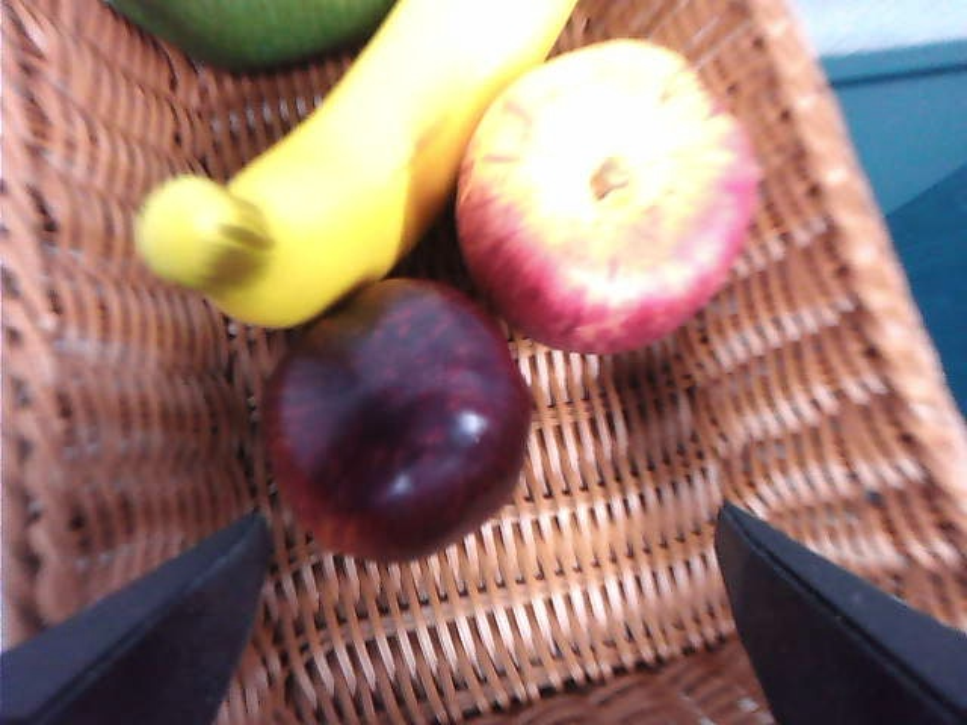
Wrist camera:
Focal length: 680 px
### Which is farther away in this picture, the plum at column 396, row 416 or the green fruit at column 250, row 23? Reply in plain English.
That's the green fruit.

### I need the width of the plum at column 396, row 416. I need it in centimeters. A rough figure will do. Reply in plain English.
Somewhere near 6 cm.

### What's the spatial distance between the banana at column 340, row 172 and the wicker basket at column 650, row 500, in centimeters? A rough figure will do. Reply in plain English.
I'd say 12 cm.

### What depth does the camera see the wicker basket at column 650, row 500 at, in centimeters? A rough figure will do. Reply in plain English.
I'd say 20 cm.

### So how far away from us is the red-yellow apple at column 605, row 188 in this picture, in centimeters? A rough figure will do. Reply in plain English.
Roughly 15 cm.

